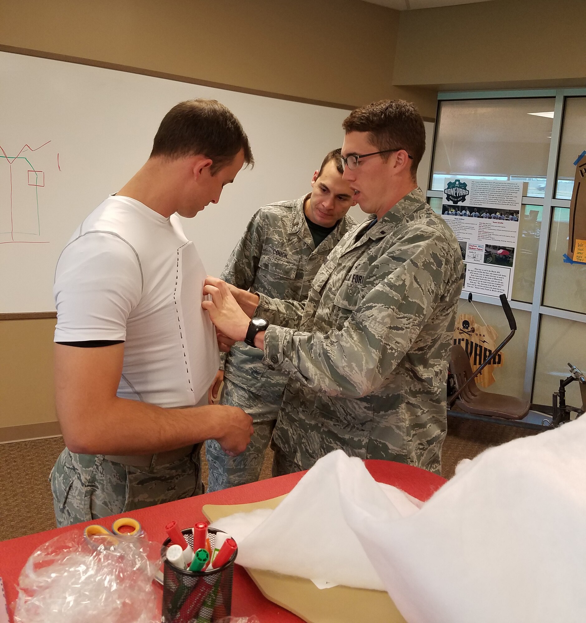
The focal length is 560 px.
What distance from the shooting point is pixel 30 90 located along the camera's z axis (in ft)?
10.6

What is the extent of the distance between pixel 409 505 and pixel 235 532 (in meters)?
0.31

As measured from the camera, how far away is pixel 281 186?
411 cm

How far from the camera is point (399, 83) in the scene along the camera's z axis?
4496 millimetres

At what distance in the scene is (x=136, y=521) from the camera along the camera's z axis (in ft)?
3.31

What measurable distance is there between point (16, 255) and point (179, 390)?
98.7 inches

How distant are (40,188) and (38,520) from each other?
1878 mm

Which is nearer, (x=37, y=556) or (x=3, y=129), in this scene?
(x=37, y=556)

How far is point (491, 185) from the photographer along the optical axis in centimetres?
456

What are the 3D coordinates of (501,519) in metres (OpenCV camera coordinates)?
(0.23, 0.23, 0.62)

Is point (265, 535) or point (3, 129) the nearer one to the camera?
point (265, 535)

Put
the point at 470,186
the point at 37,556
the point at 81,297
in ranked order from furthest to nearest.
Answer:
the point at 470,186, the point at 81,297, the point at 37,556

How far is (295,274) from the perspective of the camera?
8.51 ft

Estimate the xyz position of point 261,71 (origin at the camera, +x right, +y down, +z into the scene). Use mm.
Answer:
(-218, -1660, 3891)

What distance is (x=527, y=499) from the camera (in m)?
0.62

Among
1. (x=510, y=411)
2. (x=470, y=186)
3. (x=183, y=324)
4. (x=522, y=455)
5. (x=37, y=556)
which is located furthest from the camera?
(x=470, y=186)

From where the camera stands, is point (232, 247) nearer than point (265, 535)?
No

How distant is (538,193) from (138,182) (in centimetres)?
383

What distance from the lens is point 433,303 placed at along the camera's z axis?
1.49m

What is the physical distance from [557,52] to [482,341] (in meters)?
2.19

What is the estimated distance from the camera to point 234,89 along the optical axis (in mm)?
3811

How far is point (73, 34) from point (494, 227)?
332 centimetres

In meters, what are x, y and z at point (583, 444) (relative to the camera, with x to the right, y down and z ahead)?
(0.36, 0.16, 0.69)
